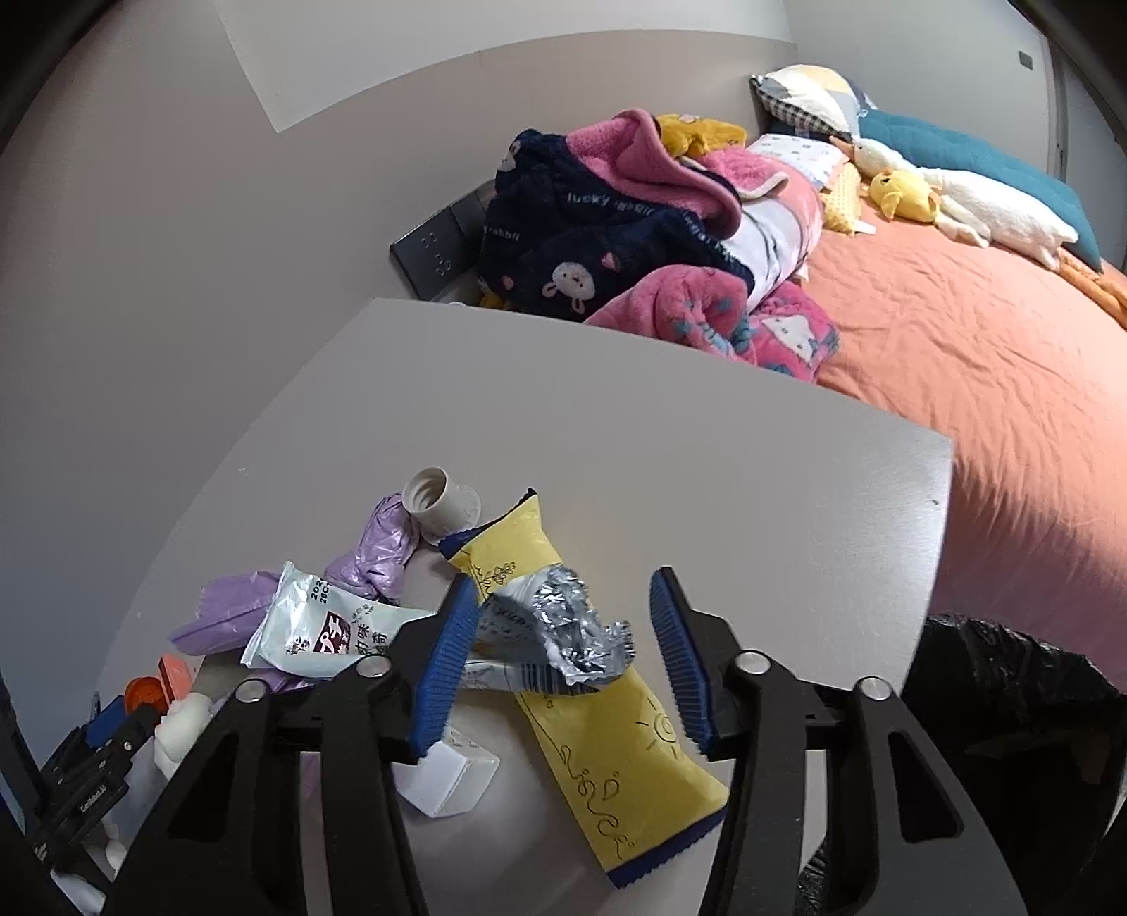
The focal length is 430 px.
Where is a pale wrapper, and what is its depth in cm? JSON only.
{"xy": [321, 624], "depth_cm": 13.5}
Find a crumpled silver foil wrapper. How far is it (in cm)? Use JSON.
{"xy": [575, 631], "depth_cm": 11.0}
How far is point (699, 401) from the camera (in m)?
0.199
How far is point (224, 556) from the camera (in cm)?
24.5
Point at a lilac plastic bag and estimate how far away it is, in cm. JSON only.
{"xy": [367, 564], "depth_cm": 17.1}
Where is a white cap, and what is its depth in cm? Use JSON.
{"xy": [441, 504], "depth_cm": 17.7}
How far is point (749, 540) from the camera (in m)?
0.155
